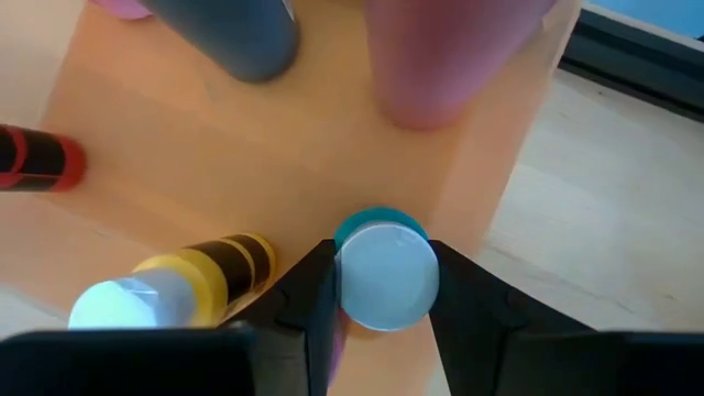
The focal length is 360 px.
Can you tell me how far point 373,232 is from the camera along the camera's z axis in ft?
0.297

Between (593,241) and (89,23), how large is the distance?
0.306m

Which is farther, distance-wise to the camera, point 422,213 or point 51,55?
point 51,55

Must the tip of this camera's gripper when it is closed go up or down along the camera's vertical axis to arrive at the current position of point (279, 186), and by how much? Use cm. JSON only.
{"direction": "up", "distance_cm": 2.4}

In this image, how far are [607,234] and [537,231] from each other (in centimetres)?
3.5

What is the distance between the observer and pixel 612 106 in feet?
0.592

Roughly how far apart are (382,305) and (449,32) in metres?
0.066

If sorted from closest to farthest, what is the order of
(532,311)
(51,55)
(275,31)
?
(532,311) → (275,31) → (51,55)

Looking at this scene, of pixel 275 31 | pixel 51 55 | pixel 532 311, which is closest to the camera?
pixel 532 311

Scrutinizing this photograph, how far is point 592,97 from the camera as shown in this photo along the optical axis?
0.181m

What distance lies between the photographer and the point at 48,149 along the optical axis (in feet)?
0.606

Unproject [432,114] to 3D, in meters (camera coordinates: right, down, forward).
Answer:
(0.035, -0.035, 0.153)

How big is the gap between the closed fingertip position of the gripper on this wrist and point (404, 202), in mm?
85

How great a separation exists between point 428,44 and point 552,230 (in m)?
0.140

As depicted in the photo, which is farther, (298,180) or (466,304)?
(298,180)

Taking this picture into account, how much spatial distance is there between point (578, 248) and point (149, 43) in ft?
0.856

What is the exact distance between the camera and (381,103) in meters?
0.182

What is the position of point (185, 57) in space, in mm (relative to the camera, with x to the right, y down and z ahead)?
(-94, -79, 203)

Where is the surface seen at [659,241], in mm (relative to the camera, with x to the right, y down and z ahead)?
(155, 23, 178)

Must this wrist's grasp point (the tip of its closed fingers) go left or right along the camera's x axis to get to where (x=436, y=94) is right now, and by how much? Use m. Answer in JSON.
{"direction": "right", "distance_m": 0.018}

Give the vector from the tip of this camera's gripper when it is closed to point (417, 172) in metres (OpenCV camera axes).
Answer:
(0.025, -0.031, 0.081)

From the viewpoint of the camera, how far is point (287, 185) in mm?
197

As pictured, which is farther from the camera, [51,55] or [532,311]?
[51,55]

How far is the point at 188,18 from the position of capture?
0.413 ft

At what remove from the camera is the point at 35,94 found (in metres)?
0.213

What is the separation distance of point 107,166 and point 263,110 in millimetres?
99

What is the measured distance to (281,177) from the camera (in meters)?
0.197
